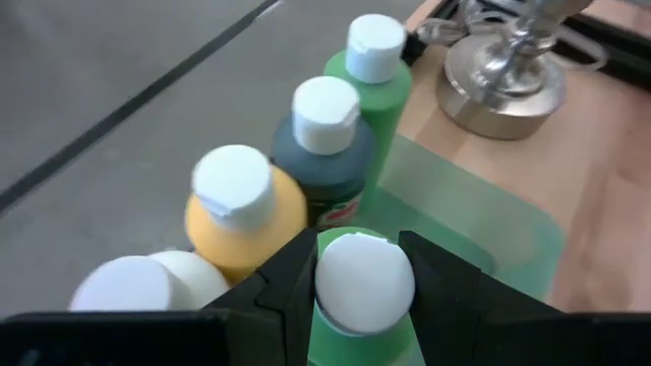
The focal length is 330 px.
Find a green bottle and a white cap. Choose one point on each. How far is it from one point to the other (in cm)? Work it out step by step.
Green bottle: at (349, 344), depth ≈ 10.0 cm
White cap: at (376, 32), depth ≈ 15.7 cm
Difference across the image ≈ 12.3 cm
Depth difference = 15.7 − 10.0 = 5.7 cm
Total distance = √(difference across the image² + depth difference²) = √(12.3² + 5.7²) = 13.6 cm
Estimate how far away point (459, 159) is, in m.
0.327
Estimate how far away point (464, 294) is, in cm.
6.5
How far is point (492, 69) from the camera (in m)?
0.327
